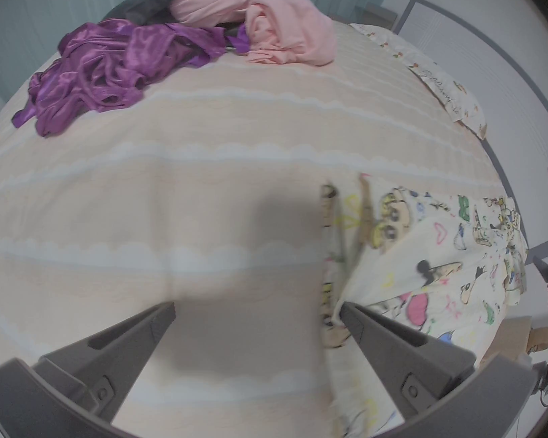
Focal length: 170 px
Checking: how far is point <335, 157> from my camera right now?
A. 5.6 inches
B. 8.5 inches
A
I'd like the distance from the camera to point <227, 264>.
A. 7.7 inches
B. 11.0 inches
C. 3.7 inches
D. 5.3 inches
C
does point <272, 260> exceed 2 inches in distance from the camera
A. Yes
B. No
A
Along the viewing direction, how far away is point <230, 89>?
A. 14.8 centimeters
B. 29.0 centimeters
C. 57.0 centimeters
A
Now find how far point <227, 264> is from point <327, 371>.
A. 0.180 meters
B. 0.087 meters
B
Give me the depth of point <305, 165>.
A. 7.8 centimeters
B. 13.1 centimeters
B
